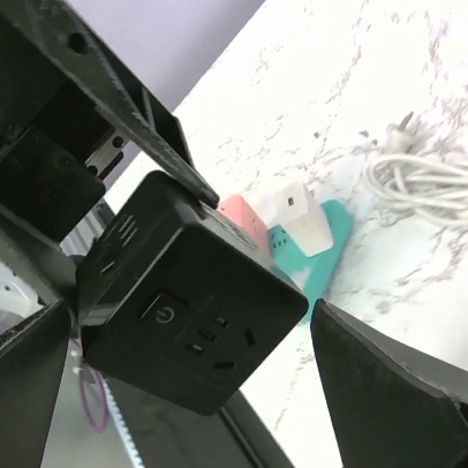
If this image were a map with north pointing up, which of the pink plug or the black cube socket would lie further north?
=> the pink plug
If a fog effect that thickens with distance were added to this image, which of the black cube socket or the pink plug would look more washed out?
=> the pink plug
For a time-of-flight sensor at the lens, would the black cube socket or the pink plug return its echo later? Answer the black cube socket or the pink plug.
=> the pink plug
